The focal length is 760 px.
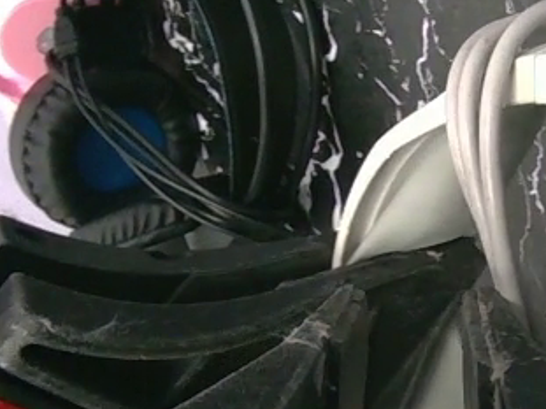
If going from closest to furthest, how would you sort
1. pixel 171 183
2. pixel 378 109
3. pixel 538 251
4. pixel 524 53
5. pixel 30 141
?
pixel 524 53, pixel 538 251, pixel 378 109, pixel 171 183, pixel 30 141

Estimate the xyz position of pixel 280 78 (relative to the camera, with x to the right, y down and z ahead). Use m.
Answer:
(0.005, -0.060, 0.373)

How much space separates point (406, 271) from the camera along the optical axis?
0.195 metres

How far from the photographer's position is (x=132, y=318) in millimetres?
165

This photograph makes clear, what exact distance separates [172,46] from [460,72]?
363mm

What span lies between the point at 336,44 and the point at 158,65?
16.4 centimetres

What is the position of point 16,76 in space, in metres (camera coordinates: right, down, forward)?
(-0.144, -0.075, 0.490)

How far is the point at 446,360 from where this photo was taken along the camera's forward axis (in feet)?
0.679

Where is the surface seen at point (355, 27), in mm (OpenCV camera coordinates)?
(38, -80, 344)

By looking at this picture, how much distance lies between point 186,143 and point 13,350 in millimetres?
344

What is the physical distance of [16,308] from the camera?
0.154 meters

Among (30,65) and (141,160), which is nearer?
(141,160)

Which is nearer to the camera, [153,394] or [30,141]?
[153,394]

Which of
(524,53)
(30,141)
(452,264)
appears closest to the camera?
(524,53)

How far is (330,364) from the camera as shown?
10.9cm

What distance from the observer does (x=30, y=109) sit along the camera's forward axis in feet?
1.451

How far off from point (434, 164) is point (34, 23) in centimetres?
35.7

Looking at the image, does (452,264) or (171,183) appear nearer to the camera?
(452,264)

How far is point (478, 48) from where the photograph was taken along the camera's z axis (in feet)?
0.453

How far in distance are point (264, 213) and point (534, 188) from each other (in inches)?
5.58

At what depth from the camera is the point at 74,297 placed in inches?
6.50

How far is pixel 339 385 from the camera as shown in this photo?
0.115 meters
